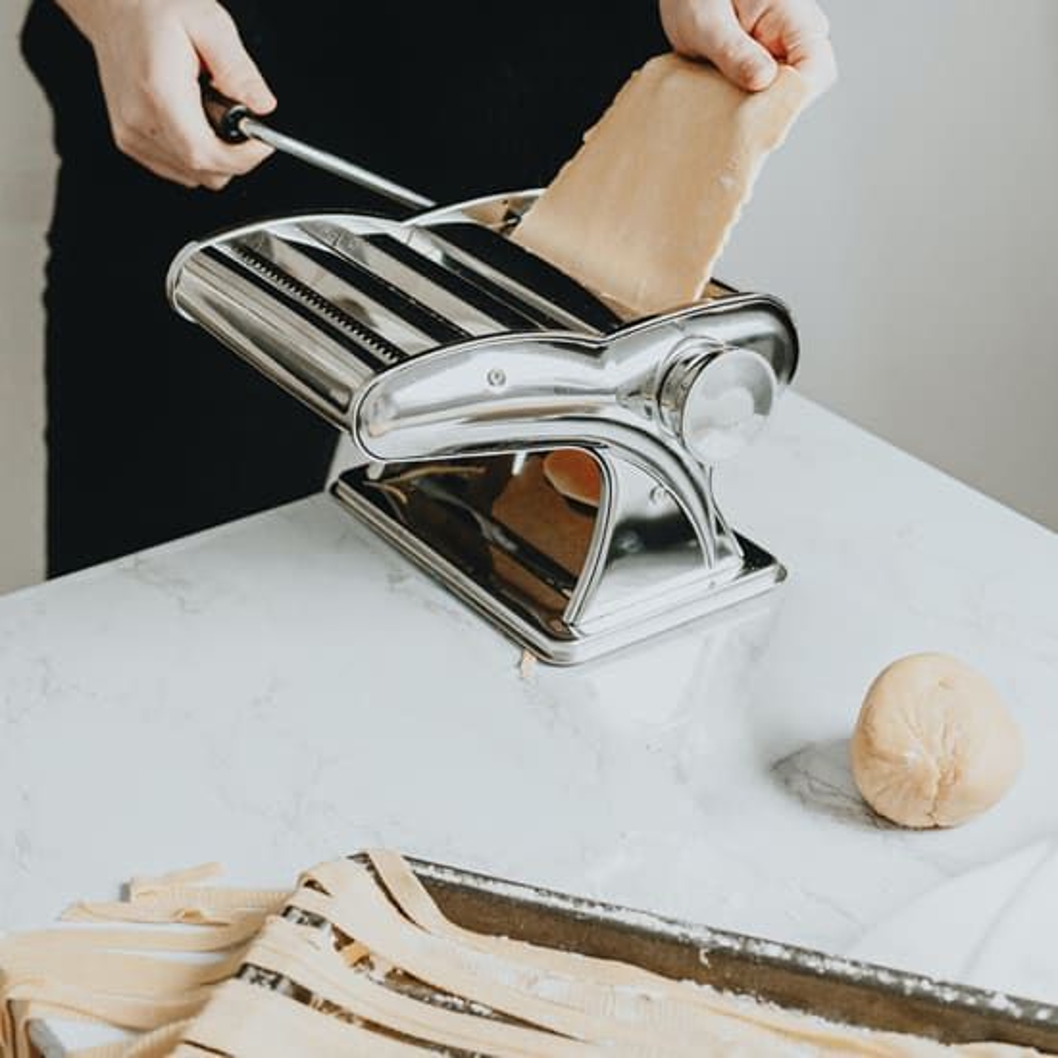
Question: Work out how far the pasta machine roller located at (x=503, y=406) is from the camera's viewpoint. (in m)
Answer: about 0.939 metres

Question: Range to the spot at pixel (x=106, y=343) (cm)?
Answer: about 129.5 centimetres

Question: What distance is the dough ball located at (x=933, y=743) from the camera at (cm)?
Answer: about 89.9 centimetres

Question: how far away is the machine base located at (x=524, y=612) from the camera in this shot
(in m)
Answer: about 0.996 metres

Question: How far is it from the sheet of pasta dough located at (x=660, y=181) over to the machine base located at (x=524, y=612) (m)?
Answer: about 0.170 metres

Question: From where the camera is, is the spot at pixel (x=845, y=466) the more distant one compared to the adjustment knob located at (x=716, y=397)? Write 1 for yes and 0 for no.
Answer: 1

